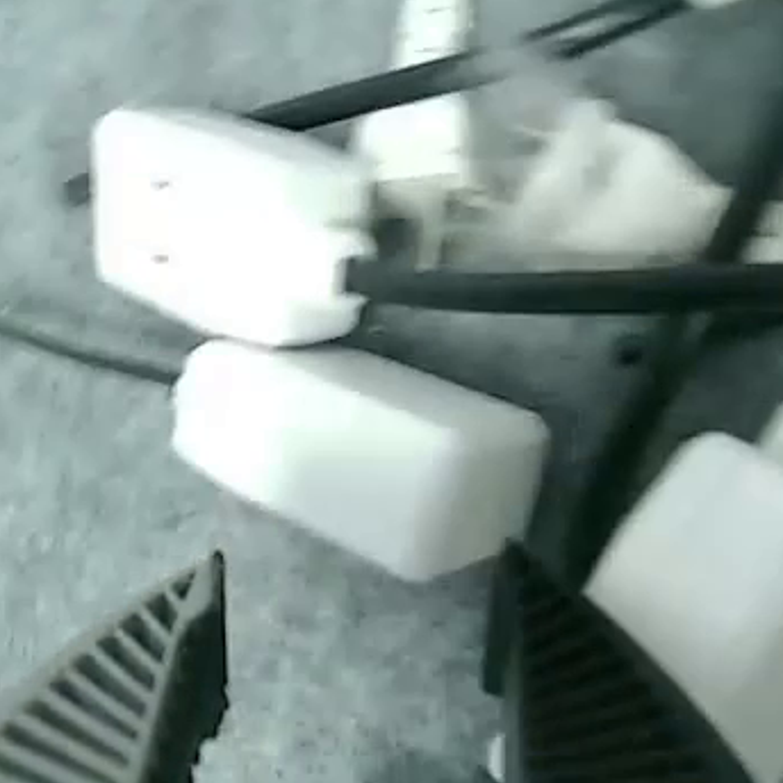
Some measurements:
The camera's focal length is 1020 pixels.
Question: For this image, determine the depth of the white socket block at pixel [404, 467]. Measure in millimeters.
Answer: 132 millimeters.

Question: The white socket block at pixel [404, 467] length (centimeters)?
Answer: 5.6 centimeters.

